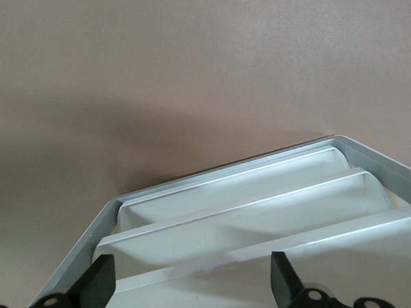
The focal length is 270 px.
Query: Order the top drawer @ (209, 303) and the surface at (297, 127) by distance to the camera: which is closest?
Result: The top drawer @ (209, 303)
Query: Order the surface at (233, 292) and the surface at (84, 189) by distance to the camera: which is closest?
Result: The surface at (233, 292)
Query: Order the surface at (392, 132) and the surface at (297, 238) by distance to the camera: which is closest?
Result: The surface at (297, 238)
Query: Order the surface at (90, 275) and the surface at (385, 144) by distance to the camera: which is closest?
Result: The surface at (90, 275)
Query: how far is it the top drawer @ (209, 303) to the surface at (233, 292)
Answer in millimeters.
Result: Around 18 mm
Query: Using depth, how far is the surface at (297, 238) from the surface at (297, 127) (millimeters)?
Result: Around 160 mm
